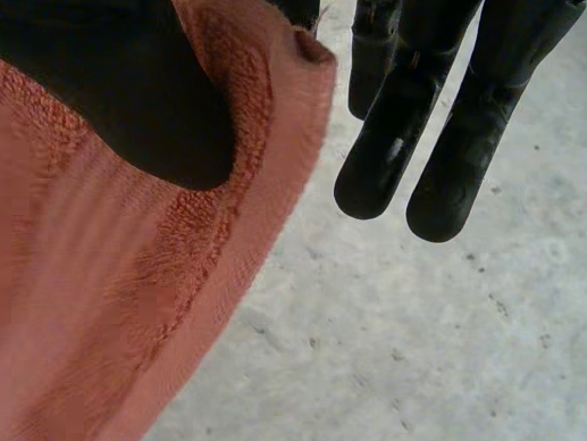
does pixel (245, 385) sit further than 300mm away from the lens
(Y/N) Y
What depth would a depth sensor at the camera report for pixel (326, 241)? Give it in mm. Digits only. 542
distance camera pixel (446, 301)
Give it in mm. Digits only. 541
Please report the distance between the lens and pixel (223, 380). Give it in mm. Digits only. 477
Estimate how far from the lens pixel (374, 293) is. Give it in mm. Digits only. 532
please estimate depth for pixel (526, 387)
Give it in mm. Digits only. 522
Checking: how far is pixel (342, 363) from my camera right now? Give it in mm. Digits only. 498
